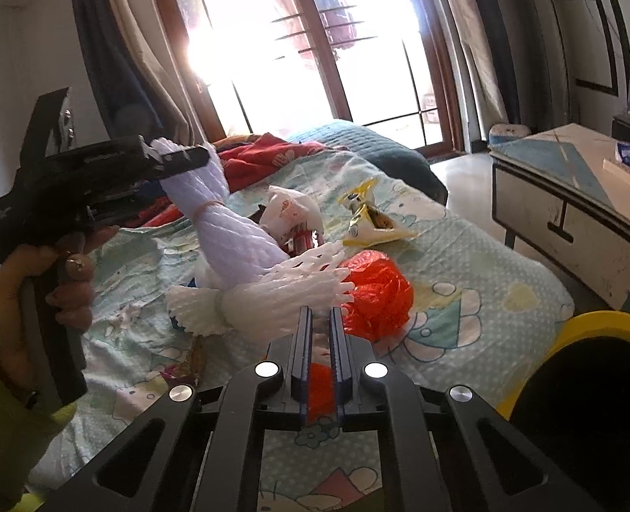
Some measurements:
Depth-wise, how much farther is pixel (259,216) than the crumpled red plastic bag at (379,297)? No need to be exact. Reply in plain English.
The gap is 0.13 metres.
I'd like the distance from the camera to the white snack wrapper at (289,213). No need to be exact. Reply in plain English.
Looks like 0.29 metres.
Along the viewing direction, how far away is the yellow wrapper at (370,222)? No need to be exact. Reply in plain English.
About 0.29 metres from the camera.
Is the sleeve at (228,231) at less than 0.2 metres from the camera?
Yes
